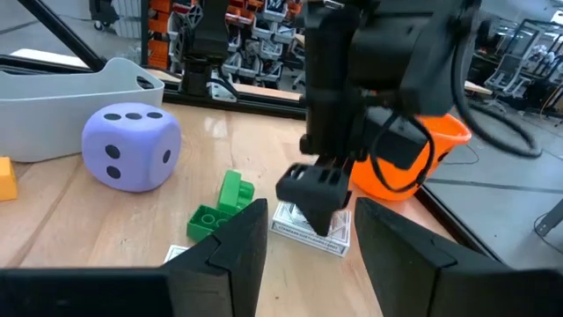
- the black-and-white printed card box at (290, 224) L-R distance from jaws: Left by 0.2 centimetres.
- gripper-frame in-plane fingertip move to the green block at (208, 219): Left by 8.9 centimetres, down by 10.6 centimetres.
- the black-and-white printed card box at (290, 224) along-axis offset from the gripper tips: 17.8 centimetres.
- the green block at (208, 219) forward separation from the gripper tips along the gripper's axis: 15.9 centimetres.
